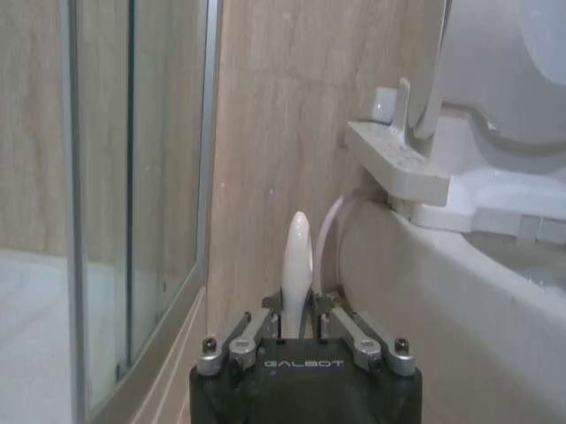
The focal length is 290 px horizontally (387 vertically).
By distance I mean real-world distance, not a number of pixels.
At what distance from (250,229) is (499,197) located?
542mm

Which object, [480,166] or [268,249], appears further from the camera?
[268,249]

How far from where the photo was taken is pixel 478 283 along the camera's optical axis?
12.01 inches

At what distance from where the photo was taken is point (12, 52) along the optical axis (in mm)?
656

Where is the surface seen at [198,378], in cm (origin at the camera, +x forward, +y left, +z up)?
(11.7, 3.6, -5.0)

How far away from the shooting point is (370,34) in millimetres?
720

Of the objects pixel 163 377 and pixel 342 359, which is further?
pixel 163 377

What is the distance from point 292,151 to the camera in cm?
75.0

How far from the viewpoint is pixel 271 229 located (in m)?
0.773

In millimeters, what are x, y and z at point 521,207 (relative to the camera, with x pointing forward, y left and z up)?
(435, -358, 12)

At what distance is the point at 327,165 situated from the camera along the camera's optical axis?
758 millimetres

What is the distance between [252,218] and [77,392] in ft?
1.563

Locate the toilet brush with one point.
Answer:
(296, 265)

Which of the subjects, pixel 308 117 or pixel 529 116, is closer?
pixel 529 116

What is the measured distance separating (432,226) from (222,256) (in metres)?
0.534

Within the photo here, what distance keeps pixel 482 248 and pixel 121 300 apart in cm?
52.7

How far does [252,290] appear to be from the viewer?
2.598 feet

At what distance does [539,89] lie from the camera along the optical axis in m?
0.422
